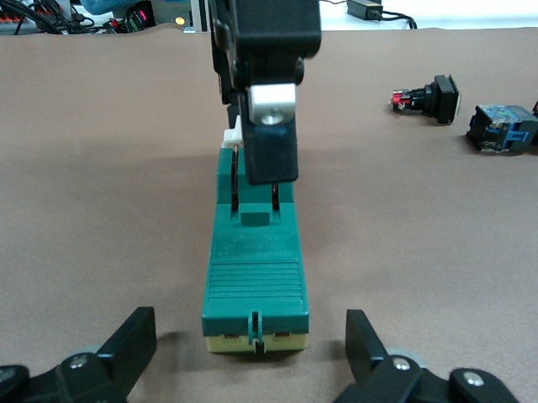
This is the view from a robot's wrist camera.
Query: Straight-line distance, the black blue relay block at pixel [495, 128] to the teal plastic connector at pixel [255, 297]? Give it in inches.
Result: 10.4
